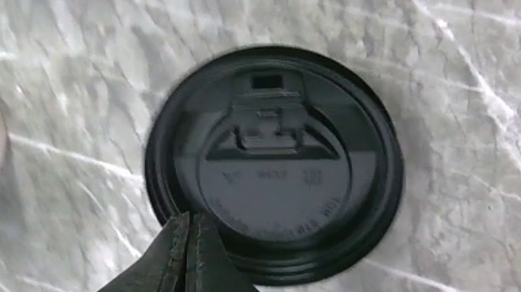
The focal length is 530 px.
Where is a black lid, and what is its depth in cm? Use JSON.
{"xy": [274, 141], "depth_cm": 19.9}
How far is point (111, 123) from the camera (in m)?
0.238
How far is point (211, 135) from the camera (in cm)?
20.4
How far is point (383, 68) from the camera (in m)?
0.200
